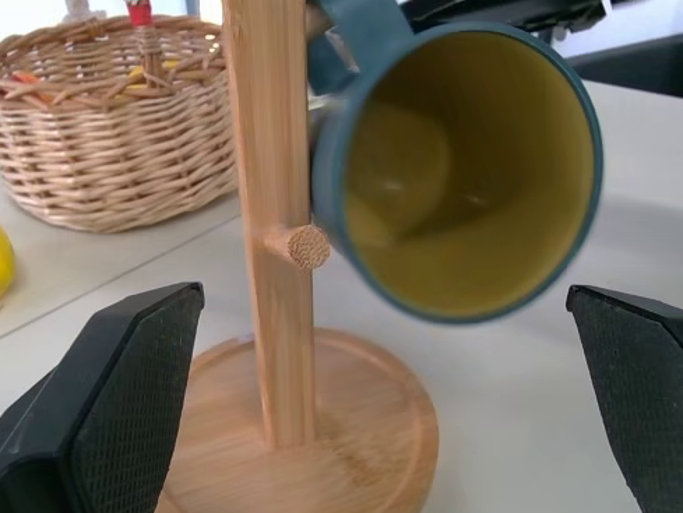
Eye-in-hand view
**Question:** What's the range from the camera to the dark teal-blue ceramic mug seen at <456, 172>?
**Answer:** roughly 19.1 cm

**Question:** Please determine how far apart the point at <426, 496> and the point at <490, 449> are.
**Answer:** roughly 3.9 cm

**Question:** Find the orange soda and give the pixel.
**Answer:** I can't see the orange soda here.

